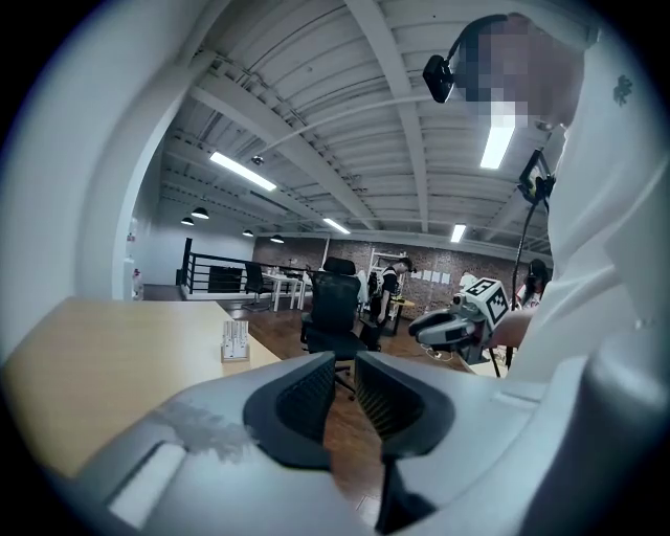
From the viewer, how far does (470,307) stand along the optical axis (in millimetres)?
260

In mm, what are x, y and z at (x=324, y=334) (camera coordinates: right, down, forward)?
(-136, 589, 1429)

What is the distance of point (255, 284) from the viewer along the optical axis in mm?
2974

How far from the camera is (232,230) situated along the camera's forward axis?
426.9cm

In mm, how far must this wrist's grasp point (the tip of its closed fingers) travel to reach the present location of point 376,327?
1417

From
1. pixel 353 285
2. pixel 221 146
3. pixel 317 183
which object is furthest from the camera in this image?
pixel 317 183

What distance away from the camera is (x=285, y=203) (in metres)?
4.100

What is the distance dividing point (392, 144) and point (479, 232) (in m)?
3.668

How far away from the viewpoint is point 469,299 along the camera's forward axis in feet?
0.873

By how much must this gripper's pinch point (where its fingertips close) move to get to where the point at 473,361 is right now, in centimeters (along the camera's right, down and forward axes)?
(27.3, 13.4, 13.3)

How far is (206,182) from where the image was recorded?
3.351 m

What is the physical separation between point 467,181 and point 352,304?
2.828 m

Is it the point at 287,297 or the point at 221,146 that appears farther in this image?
the point at 287,297

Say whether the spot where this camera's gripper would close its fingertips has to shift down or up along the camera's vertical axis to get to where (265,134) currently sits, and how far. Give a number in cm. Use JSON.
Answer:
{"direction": "up", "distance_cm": 175.1}

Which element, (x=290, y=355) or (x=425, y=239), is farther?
(x=425, y=239)

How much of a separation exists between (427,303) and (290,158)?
15.239ft

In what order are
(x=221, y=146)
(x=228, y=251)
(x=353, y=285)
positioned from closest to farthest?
1. (x=353, y=285)
2. (x=221, y=146)
3. (x=228, y=251)

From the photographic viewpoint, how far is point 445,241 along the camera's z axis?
162.06 inches

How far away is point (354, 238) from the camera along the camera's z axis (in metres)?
4.977

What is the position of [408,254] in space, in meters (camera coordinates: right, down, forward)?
(2.095, -0.508, 4.487)

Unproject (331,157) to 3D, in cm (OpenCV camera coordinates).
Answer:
(-12.3, -198.3, 239.6)

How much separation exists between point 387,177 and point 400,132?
1070 millimetres

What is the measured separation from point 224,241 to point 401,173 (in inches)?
194.33

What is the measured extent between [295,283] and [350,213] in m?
2.530

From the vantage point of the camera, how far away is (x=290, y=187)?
3.542 m

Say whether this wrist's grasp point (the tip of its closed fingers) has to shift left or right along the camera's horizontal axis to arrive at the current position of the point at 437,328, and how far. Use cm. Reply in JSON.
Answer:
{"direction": "right", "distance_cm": 18.1}

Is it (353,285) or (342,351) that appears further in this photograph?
(353,285)
